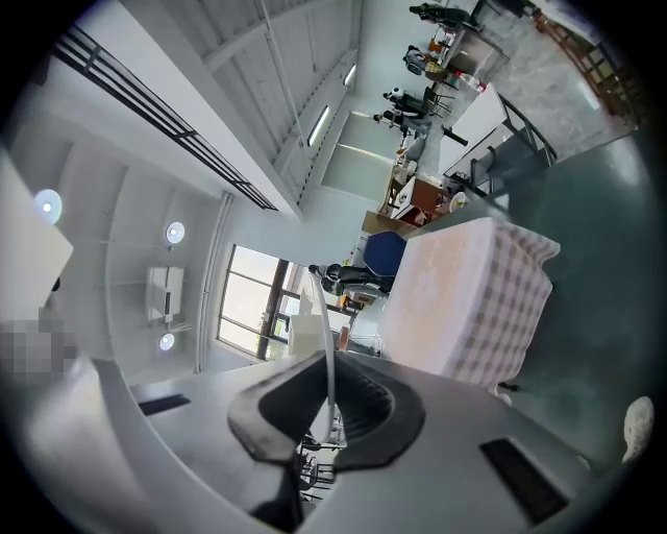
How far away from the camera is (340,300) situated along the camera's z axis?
173.70 inches

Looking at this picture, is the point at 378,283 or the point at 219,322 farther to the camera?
the point at 219,322

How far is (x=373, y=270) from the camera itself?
4.842 feet

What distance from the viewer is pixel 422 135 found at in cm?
324.1

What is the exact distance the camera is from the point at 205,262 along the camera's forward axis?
12.164 feet

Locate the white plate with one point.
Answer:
(321, 306)

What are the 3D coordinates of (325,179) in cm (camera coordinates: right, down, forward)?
(-23.1, -263.5, 412.9)

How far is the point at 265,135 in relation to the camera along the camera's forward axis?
1.740 m

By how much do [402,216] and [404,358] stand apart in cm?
207.9

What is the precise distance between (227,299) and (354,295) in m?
4.007

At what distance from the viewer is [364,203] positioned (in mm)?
4077

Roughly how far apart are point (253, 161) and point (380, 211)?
10.246 ft

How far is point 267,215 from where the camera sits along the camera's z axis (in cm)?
409.9

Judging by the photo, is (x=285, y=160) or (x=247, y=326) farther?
(x=247, y=326)

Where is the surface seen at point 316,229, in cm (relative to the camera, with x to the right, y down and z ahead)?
(-46.7, -112.5, 411.6)

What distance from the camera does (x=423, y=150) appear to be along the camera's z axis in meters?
3.259

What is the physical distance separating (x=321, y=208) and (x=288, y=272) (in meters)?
2.049

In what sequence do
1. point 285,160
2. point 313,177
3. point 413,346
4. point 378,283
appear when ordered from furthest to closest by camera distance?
point 313,177 > point 285,160 > point 378,283 > point 413,346
